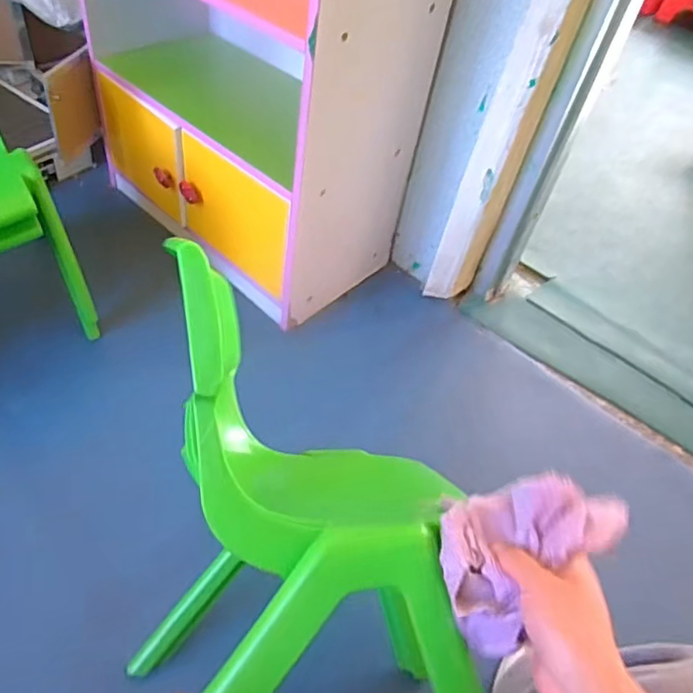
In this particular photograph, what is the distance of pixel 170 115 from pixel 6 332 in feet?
1.53

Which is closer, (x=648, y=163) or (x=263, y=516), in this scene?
(x=263, y=516)

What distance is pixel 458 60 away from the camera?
2.840ft

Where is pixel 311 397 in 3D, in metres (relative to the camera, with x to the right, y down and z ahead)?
(-0.073, 0.090, 1.137)

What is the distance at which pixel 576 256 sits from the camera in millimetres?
1359

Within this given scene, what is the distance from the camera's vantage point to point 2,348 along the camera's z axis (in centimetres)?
93.3

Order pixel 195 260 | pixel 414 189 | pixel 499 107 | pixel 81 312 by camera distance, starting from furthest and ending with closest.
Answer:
pixel 414 189, pixel 81 312, pixel 499 107, pixel 195 260

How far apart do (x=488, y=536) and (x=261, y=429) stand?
2.307ft

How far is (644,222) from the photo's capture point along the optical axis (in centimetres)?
153.5

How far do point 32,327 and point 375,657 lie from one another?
72.0 cm

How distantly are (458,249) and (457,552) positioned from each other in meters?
0.74

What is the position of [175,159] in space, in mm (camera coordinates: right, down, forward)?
(-312, -343, 990)

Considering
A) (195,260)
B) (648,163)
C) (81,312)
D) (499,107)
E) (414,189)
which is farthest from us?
(648,163)

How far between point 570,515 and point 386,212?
2.546 feet

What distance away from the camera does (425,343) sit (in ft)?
3.76

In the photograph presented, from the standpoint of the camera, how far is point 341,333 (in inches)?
45.73

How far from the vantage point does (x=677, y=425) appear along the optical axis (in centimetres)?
114.1

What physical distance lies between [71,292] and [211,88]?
0.55m

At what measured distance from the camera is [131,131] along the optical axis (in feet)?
3.61

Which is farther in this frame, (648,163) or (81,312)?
(648,163)

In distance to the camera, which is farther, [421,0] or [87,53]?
[87,53]

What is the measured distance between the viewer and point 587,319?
125.9 centimetres

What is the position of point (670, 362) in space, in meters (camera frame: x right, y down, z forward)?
(0.632, 0.020, 1.197)
